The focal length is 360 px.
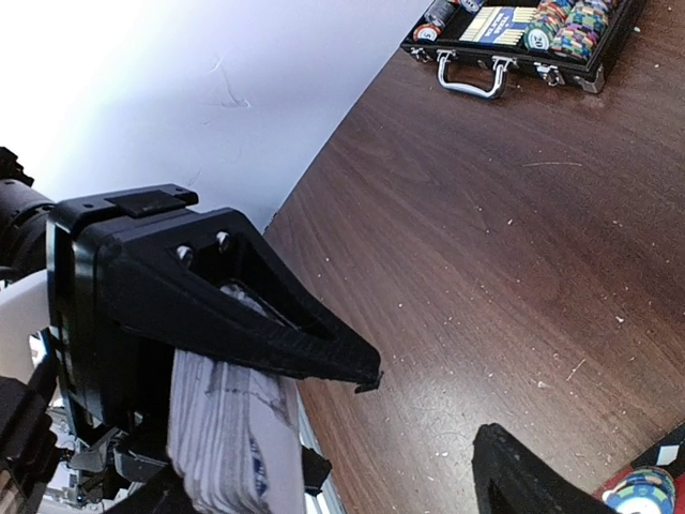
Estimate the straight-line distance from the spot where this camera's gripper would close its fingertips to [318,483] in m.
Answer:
0.039

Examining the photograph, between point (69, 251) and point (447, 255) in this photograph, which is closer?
point (69, 251)

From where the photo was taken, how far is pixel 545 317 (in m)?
0.229

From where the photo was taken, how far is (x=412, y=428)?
275 mm

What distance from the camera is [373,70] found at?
1.818ft

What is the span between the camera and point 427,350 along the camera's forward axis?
295 mm

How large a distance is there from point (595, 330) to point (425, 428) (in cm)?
15.2

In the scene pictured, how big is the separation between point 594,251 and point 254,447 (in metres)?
0.247

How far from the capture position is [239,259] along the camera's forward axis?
0.122m

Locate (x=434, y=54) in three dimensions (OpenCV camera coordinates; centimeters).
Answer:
(11.0, -25.3, 40.5)

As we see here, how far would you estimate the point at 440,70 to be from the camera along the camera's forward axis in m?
0.386

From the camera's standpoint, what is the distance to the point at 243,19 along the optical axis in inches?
18.15

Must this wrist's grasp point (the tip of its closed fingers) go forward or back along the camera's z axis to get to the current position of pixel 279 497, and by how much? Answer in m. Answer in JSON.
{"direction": "back", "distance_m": 0.029}

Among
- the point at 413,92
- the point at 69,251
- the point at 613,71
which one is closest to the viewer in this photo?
the point at 69,251

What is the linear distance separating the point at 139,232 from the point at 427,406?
0.847 feet

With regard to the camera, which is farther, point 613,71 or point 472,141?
point 472,141

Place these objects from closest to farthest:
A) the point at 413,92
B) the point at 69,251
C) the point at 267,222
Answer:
the point at 69,251 < the point at 413,92 < the point at 267,222

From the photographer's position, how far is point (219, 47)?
1.563ft

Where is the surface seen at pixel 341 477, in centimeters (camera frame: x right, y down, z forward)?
(-0.5, 21.5, 30.6)

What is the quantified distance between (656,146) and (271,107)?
0.529 m

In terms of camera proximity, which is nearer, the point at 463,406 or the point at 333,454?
the point at 463,406

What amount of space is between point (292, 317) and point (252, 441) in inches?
1.99

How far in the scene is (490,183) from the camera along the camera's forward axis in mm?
306

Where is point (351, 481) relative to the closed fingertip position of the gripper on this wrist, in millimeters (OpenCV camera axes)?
(2, 158, 203)

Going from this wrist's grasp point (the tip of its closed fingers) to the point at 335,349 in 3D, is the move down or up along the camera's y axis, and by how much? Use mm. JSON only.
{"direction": "up", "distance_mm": 28}

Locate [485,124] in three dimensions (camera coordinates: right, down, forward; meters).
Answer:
(0.139, -0.130, 0.333)

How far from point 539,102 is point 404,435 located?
0.324 metres
